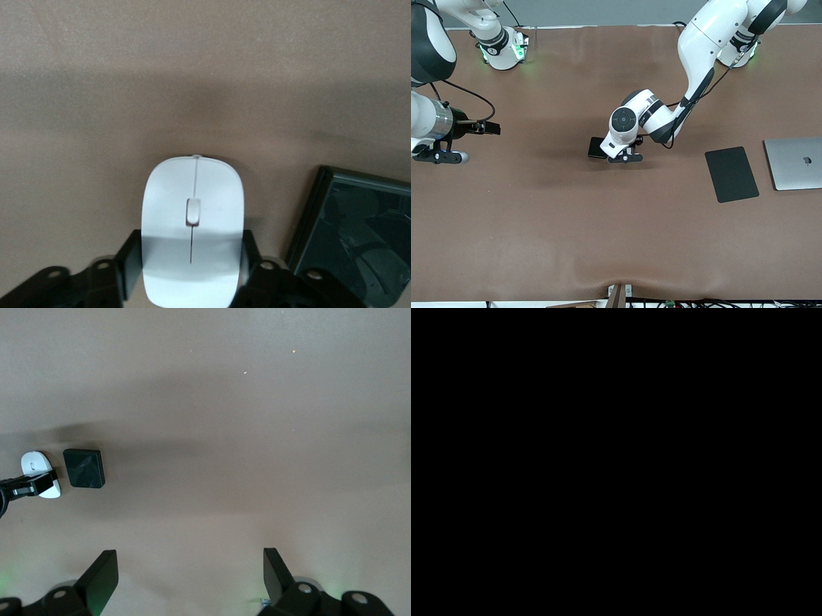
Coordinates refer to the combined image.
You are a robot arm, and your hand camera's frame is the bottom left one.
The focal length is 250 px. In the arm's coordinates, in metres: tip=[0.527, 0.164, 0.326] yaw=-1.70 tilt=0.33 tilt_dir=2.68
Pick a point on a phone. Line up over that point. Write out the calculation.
Phone: pixel (85, 468)
Spot straight below the gripper: (218, 422)
Gap right in the image ≈ -0.272 m
Gap up in the image ≈ -0.096 m
Image right, in the arm's axes = (cos(yaw), sin(yaw)) = (cos(-1.70), sin(-1.70)) = (-0.129, -0.992)
Image up, in the arm's axes = (-sin(yaw), cos(yaw)) = (0.992, -0.129)
Move = gap right × image right + gap up × image up = -0.272 × (-0.129, -0.992) + (-0.096) × (0.992, -0.129) = (-0.060, 0.282) m
New position = tip + move = (0.527, 0.164) + (-0.060, 0.282) = (0.467, 0.446) m
Length of the move = √((-0.060)² + 0.282²) = 0.288 m
Lined up to begin with (within 0.02 m)? 0.288 ≥ 0.02, so no
